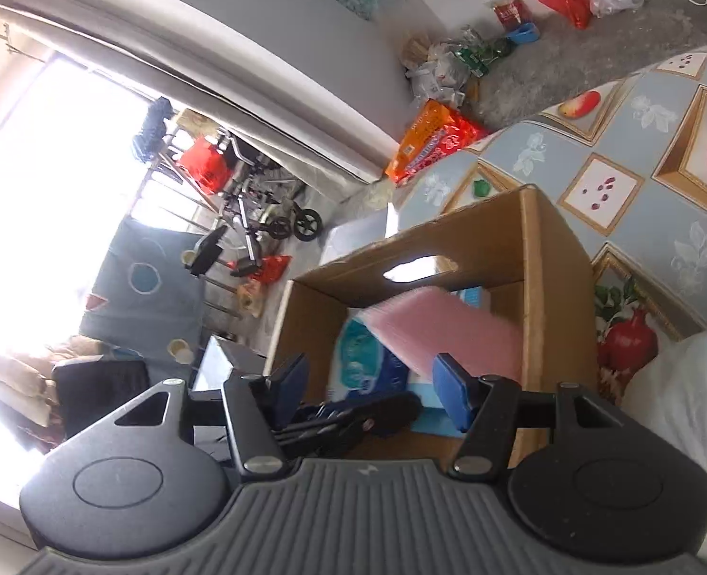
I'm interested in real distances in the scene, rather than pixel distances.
Operator: how far the spot at pixel 668,363 from the spot at pixel 147,181
Tell me briefly.
Robot: Best guess: 9.2 ft.
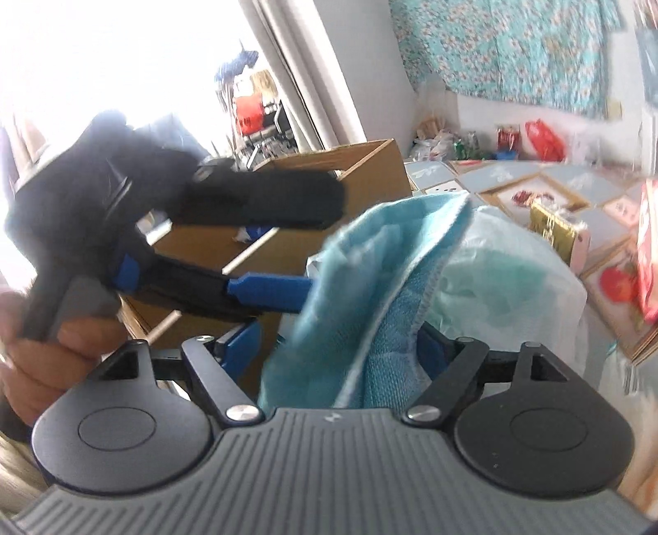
Operator: how far the spot at pixel 494,137 from the spot at pixel 199,284
Tell me briefly.
Robot: Best guess: 6.5 ft.
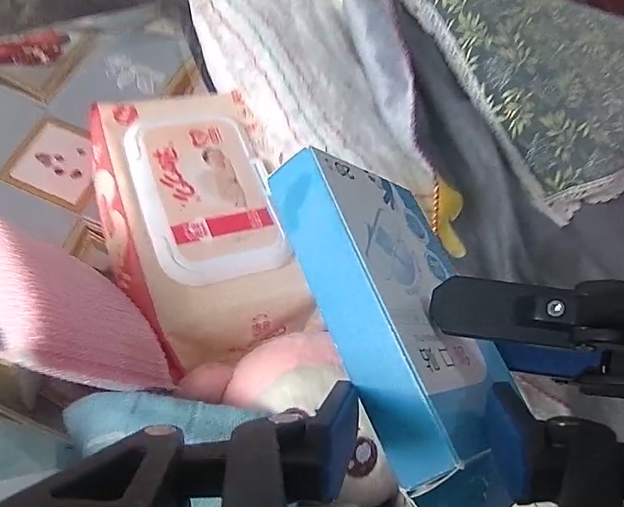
Operator: how far the spot at pixel 262,192 from the spot at pixel 511,220
Tell me briefly.
Robot: Best guess: 0.5 ft.
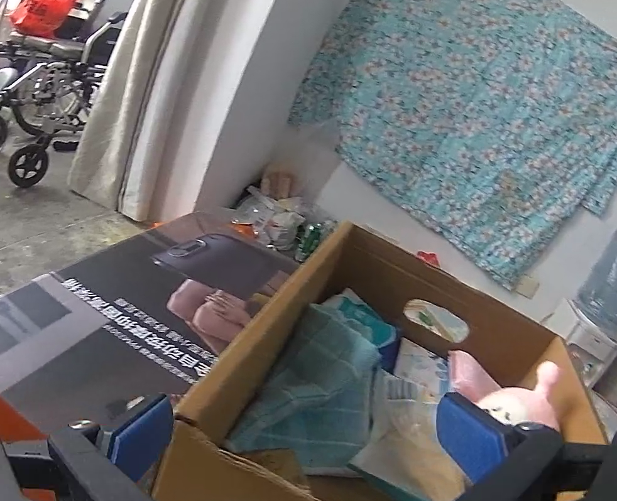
Operator: how far the spot at pixel 337,26 from the spot at pixel 479,491
Tell me briefly.
Robot: Best guess: 7.0 ft.
